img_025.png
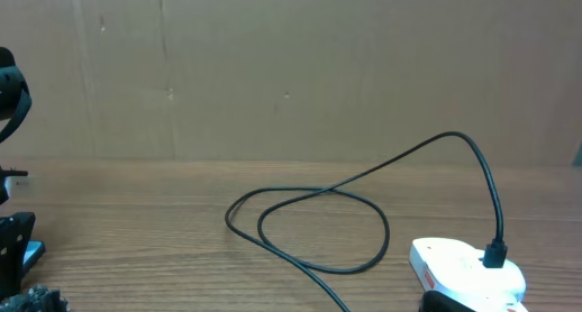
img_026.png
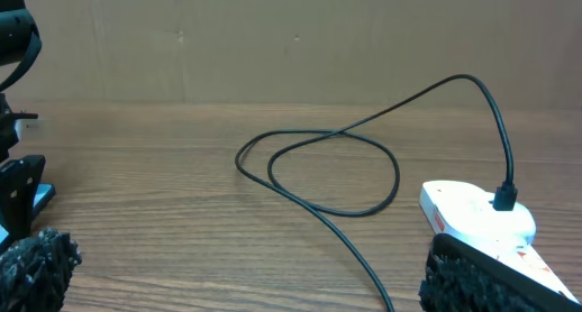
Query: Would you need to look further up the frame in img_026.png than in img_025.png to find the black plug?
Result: yes
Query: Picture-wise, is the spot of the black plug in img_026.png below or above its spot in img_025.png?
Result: above
